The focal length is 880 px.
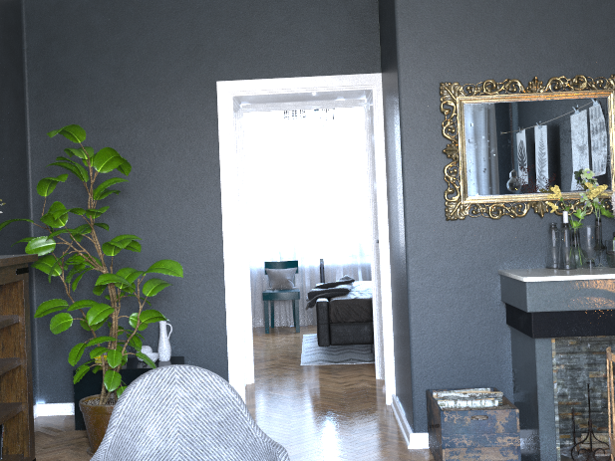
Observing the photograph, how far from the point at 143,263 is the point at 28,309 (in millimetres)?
1444

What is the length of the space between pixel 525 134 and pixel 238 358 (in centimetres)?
249

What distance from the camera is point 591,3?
4.96 metres

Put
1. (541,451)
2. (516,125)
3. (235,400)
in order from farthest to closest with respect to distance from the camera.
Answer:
1. (516,125)
2. (541,451)
3. (235,400)

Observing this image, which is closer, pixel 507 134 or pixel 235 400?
pixel 235 400

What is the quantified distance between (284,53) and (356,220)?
472 centimetres

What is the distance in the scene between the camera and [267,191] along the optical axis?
10.7 metres

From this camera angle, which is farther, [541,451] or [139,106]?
[139,106]

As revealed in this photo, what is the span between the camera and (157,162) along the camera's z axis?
612 cm

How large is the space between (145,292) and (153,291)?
0.17ft

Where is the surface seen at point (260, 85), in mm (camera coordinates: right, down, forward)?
(-324, -1006, 6073)

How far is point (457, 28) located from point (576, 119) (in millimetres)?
832

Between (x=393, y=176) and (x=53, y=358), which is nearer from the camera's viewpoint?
(x=393, y=176)

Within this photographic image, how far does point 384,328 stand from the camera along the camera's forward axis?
6.13m

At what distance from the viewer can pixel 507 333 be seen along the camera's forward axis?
4987 millimetres

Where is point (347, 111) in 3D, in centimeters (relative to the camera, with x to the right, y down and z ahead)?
(48, -144, 1062)

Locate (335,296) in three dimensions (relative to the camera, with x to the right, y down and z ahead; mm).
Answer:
(255, 606, 8208)

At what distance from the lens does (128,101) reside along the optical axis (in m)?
6.12

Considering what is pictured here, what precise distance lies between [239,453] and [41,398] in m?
3.59

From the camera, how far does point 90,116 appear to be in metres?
6.12

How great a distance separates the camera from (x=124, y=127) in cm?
612

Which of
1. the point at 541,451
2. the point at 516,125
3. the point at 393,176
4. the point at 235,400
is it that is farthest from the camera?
the point at 393,176

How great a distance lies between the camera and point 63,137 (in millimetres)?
6126
